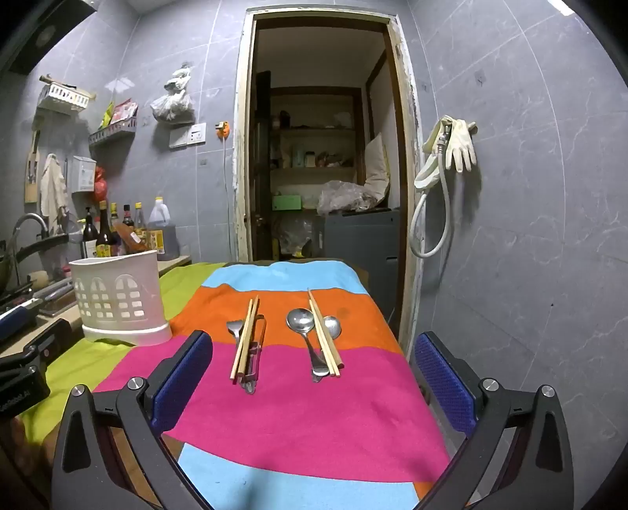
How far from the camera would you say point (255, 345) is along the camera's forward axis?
0.948ft

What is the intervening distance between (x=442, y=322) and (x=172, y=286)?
1.003 m

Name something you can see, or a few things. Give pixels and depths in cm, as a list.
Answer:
- spoons (300, 321): 34.8 cm
- white caddy (118, 298): 25.4 cm

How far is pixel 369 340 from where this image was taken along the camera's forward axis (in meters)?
0.302

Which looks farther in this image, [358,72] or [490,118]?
[358,72]

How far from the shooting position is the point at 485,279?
644 mm

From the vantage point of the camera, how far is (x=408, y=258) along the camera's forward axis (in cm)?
100.0

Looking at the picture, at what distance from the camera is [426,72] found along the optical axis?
29.75 inches

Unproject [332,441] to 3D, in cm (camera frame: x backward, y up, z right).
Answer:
(-14.7, -13.7, 1.6)

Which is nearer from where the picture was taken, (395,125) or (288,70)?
(395,125)

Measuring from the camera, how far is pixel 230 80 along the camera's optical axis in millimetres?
761

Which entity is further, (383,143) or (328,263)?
(383,143)

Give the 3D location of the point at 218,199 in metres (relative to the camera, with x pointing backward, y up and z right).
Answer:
(-0.877, 0.248, -0.366)

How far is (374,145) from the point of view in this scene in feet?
5.331

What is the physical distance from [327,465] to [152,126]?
1.226m

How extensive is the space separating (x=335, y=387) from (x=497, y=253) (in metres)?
0.678

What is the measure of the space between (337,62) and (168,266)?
6.990ft

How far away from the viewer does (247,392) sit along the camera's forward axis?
0.689ft
